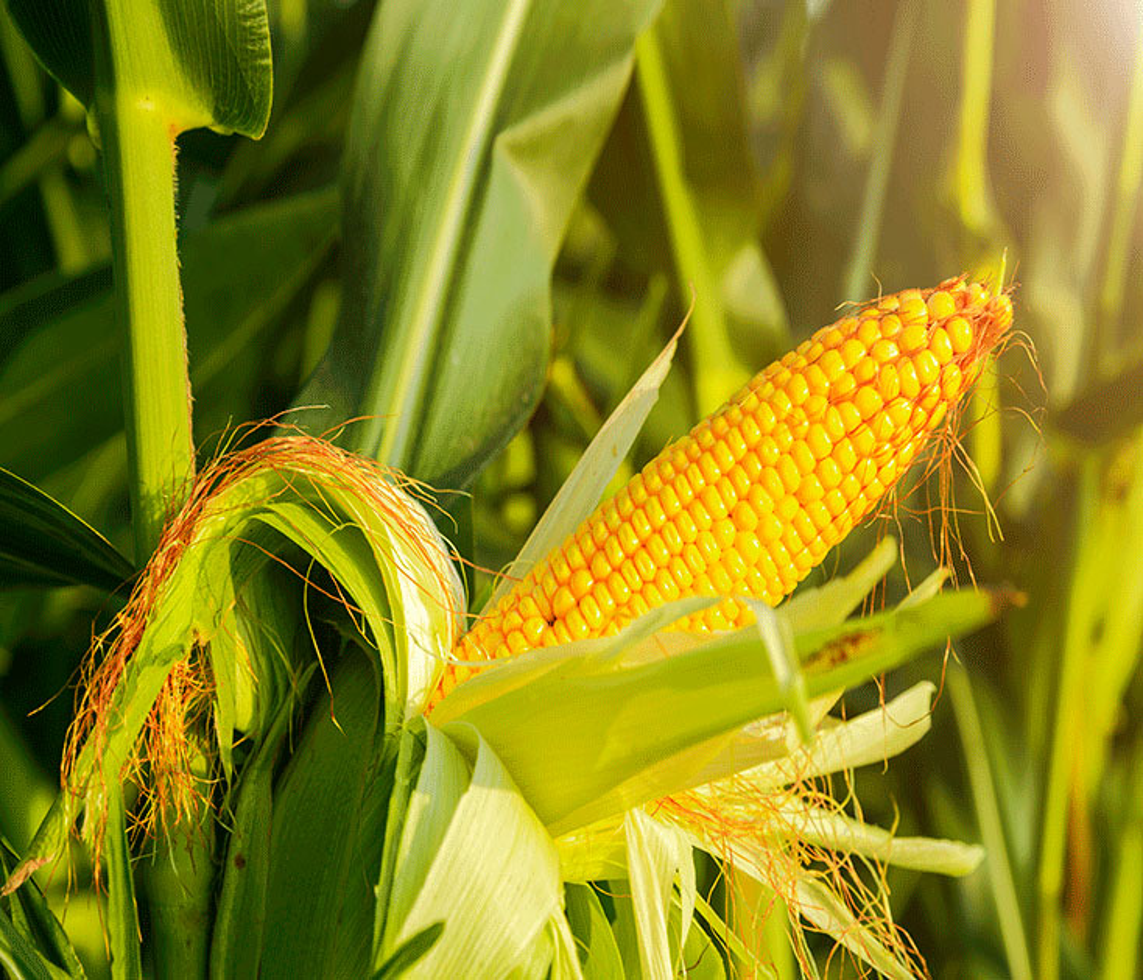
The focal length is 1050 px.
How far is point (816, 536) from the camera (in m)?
0.29
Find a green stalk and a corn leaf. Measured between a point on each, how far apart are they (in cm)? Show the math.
Green stalk: pixel (150, 307), depth ~ 28.1 cm
Corn leaf: pixel (682, 686), depth ~ 22.2 cm
Offset in the image plane ~ 16.3 cm
Depth offset = 28.1 - 22.2 = 5.9 cm
Distance = sqrt(offset in the image plane**2 + depth offset**2) = sqrt(16.3**2 + 5.9**2) = 17.3 cm
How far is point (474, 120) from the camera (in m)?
0.38
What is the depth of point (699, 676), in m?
0.22
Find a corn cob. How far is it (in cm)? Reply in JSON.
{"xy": [759, 475], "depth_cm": 28.4}
